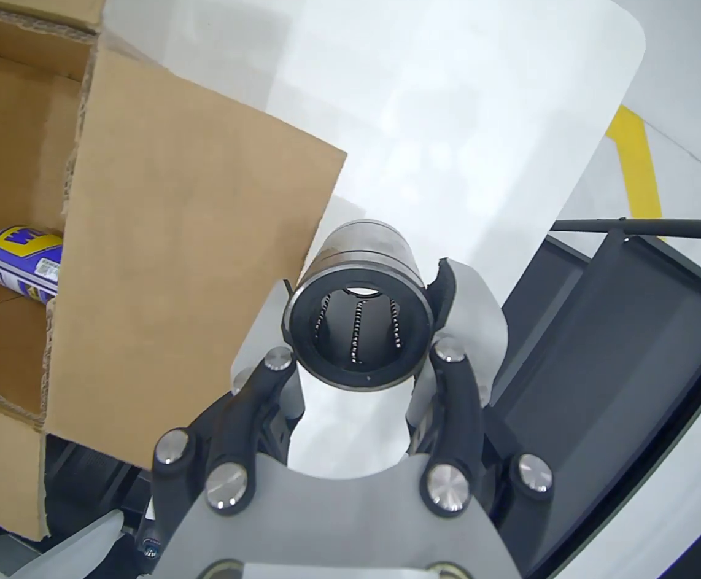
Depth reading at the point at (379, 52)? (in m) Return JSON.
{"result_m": 0.243}
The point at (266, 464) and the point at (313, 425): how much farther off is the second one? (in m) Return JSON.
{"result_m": 0.288}
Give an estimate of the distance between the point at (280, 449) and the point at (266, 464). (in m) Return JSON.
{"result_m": 0.024}
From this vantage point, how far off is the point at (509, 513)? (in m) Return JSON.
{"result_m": 0.062}
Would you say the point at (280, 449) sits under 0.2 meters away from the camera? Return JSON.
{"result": true}
